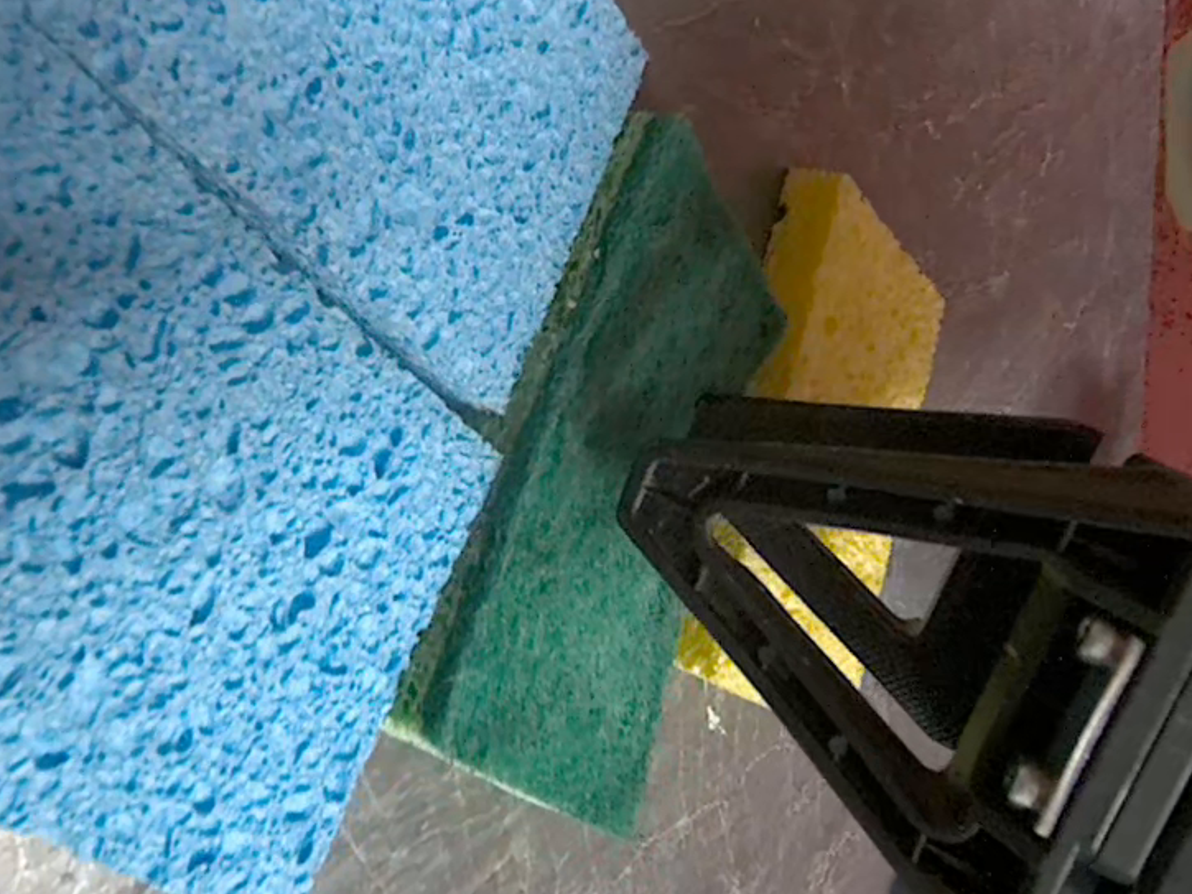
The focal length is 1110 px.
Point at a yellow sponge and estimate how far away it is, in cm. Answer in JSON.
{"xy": [858, 300], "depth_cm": 27.8}
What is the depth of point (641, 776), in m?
0.230
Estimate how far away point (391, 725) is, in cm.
18.5
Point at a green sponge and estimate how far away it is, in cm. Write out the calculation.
Location: (529, 698)
Endpoints: (506, 785), (725, 208)
Apparent size = sqrt((725 - 506)**2 + (785 - 208)**2) = 617 px
Physical size ~ 11.6 cm
Depth = focal length * physical size / apparent size = 1110 * 11.6 / 617 = 20.9 cm
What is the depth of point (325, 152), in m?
0.159
